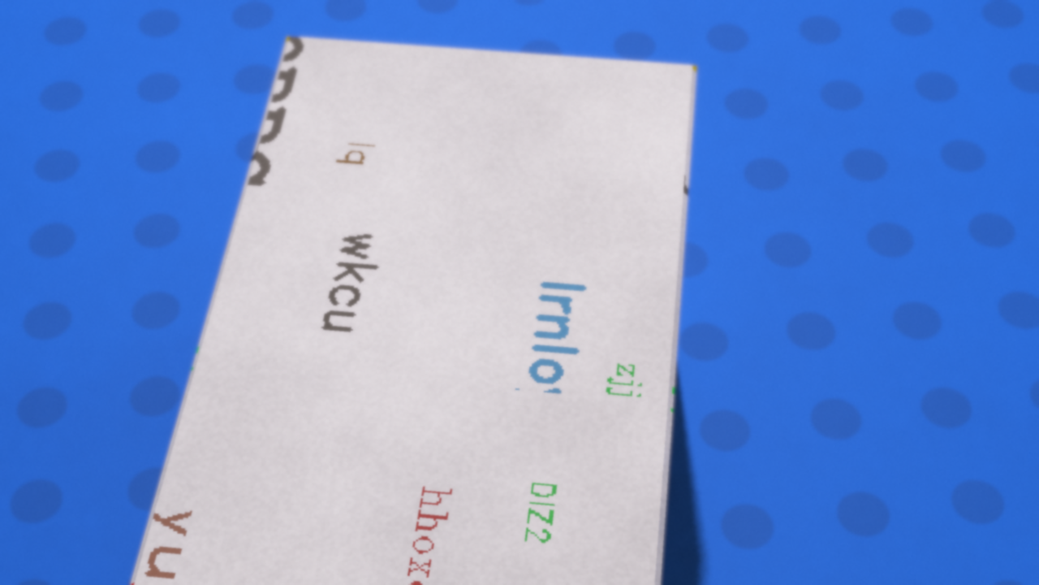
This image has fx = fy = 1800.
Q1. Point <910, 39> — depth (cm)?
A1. 40.1

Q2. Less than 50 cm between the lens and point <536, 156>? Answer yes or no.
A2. Yes

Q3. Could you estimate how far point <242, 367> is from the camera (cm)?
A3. 25.6

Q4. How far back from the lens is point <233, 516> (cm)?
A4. 24.0

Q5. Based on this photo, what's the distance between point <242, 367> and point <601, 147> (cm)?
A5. 6.8

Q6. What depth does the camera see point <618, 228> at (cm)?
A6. 27.2

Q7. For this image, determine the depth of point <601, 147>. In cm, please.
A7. 28.3

